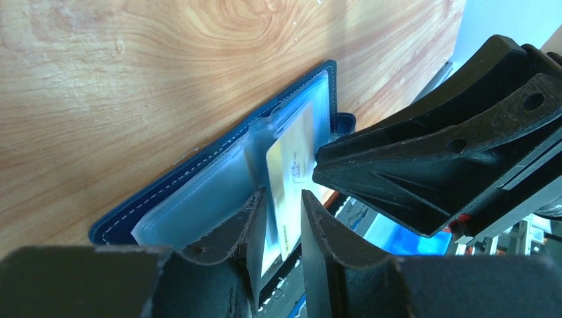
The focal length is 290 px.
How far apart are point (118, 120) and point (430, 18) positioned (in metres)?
0.396

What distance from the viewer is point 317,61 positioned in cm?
17.4

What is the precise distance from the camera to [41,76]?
0.072 metres

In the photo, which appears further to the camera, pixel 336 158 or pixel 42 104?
pixel 336 158

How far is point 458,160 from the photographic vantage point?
5.67 inches

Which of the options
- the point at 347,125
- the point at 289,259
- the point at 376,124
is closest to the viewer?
the point at 376,124

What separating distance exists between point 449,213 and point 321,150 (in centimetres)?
8.2

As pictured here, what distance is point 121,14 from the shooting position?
0.268ft

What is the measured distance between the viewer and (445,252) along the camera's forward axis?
750 millimetres

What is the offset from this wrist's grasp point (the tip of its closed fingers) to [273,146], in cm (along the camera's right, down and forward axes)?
(-0.5, -2.5, -0.8)

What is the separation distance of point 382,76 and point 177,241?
242 mm

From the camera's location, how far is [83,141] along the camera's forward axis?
0.275ft

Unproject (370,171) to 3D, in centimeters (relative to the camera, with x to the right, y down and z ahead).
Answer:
(4.7, 0.6, 16.1)

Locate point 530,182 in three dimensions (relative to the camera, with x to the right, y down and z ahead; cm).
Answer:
(11.7, 1.0, 13.6)

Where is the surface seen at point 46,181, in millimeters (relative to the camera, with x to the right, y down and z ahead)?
(-67, 6, 79)

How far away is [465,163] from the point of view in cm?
14.4

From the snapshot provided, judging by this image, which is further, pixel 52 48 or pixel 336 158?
pixel 336 158

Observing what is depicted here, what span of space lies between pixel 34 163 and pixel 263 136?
86mm

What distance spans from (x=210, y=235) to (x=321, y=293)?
3.9 cm

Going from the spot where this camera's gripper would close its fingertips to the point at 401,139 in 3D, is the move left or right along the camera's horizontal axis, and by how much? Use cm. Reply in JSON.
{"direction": "right", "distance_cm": 7.2}

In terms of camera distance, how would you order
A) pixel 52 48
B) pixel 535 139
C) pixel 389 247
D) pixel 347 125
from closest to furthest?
pixel 52 48 → pixel 535 139 → pixel 347 125 → pixel 389 247

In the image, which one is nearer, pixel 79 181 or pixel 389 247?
pixel 79 181

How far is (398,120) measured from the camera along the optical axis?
169 millimetres

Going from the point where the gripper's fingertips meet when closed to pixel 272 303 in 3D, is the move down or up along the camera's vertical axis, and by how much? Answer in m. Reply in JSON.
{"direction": "down", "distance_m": 0.099}

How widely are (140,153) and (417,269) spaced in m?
0.095

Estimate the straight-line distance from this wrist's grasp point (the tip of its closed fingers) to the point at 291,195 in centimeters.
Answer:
2.4

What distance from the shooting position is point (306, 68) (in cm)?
16.7
